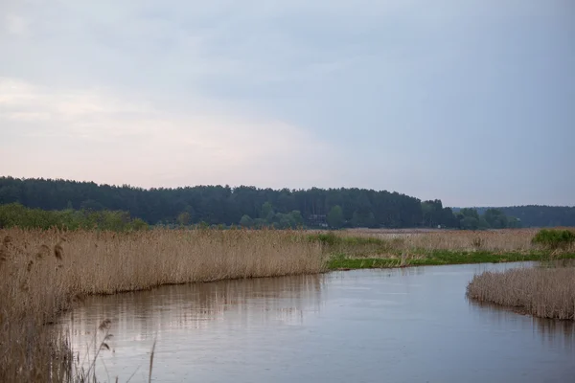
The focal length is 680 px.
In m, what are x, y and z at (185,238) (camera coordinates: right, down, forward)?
(-3.64, 1.69, 24.25)

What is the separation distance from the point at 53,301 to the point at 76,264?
14.0 ft

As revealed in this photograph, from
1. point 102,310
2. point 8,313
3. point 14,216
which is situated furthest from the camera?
point 14,216

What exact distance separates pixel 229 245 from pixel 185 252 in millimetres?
2492

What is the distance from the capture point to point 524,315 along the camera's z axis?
1522cm

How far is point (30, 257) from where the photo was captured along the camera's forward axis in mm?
16469

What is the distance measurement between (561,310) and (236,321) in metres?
6.87

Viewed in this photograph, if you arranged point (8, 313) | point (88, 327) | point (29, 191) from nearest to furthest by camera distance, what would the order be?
point (8, 313)
point (88, 327)
point (29, 191)

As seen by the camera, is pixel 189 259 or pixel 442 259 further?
pixel 442 259

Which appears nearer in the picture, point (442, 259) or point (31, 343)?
point (31, 343)

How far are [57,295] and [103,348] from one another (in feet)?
15.0

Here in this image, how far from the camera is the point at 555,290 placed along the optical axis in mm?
14938

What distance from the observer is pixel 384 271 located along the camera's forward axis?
28.6 meters

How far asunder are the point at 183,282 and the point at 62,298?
21.6 ft

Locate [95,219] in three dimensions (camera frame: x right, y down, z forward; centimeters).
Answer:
(-933, 137, 3297)

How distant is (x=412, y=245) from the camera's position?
131 ft

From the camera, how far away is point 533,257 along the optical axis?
35094mm

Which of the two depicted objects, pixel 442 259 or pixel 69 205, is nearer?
pixel 442 259

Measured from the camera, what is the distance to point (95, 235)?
21.4 metres

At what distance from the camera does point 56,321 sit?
46.3 ft

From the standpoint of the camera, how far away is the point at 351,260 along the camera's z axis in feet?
108

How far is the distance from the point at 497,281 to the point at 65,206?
60217 mm

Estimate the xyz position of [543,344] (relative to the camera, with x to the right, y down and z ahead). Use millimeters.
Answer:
(4448, 2652, 11781)
